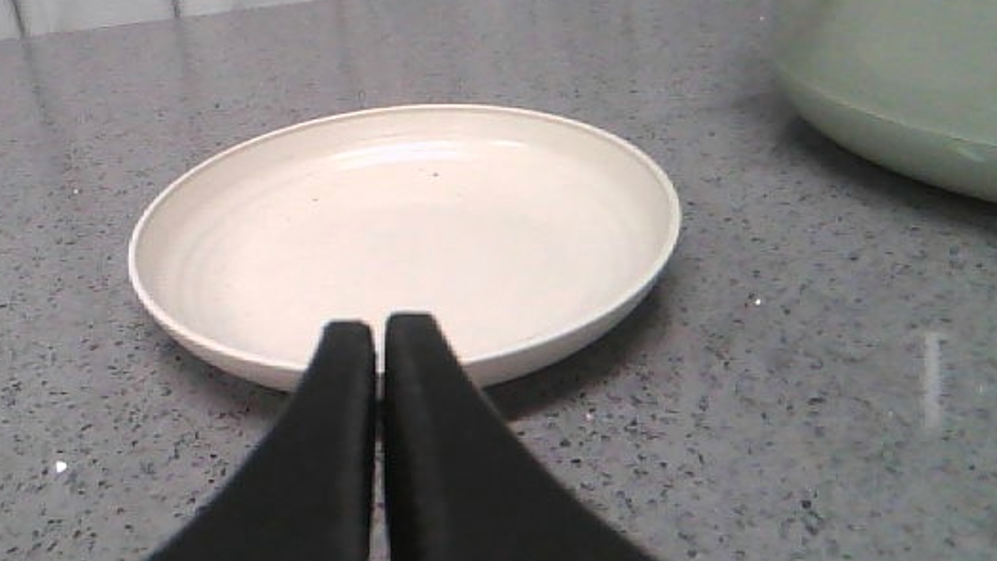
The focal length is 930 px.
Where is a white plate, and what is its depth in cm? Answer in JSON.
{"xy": [404, 224], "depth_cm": 36.4}
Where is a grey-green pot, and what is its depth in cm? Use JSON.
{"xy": [910, 16], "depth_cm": 32.4}
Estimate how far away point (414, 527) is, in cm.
8.0
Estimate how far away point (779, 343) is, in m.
0.28
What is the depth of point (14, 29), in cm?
73.1
